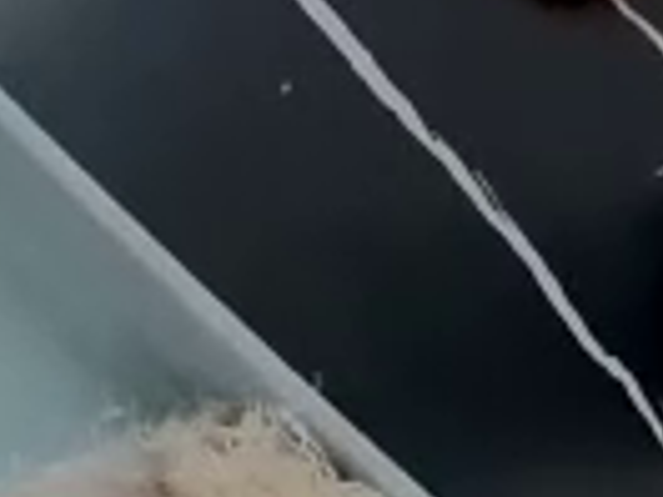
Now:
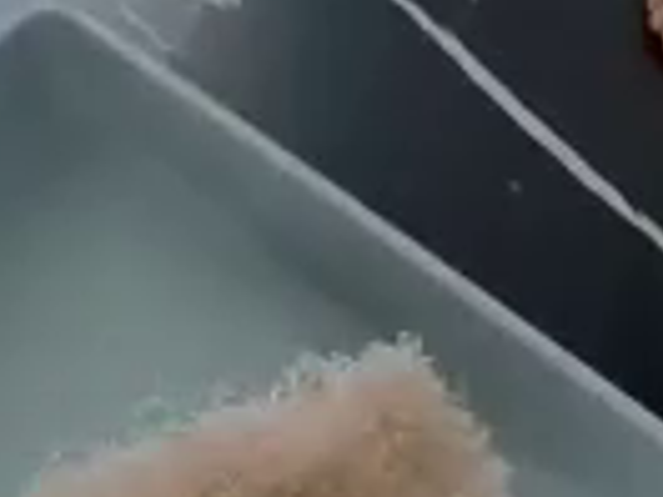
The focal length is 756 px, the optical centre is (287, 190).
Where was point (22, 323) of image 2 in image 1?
out of view
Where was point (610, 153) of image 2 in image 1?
[409, 54]
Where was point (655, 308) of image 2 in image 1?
[437, 252]
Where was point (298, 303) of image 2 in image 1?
out of view
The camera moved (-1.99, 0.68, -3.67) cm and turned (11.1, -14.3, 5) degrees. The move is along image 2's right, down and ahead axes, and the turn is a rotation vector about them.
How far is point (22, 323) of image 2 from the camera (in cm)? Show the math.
Match in image 1: out of view, so can't triangulate
Depth by eye ≈ 16.5 cm
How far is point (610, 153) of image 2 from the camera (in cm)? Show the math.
Match in image 1: (409, 54)
Lens distortion: too large to triangulate
Depth by eye ≈ 18.4 cm
